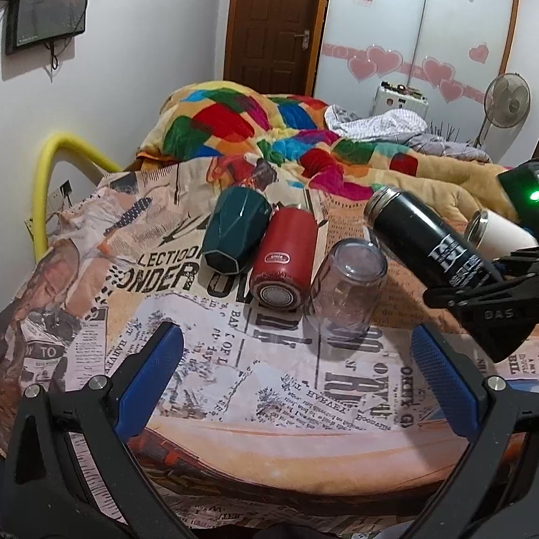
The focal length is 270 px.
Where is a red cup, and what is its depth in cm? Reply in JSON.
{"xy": [280, 280], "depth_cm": 24.1}
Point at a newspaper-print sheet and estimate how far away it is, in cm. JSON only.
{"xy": [273, 423], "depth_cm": 19.2}
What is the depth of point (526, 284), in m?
0.140
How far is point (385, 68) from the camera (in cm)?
164.7
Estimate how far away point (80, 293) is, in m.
0.300
